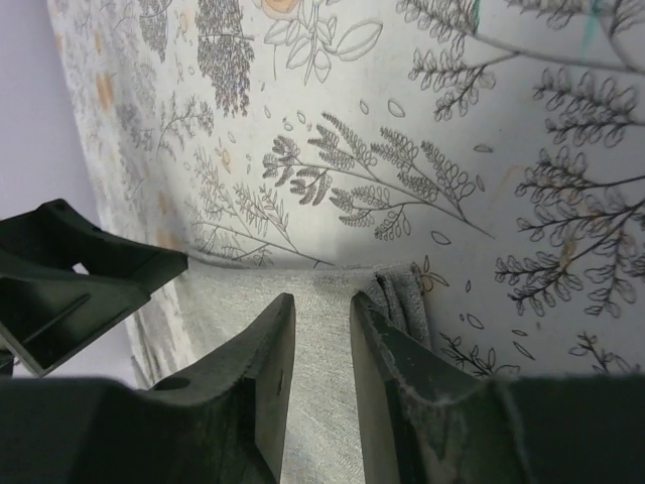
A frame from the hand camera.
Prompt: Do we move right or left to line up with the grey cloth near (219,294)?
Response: left

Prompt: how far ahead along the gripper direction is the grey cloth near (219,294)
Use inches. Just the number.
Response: 3.0

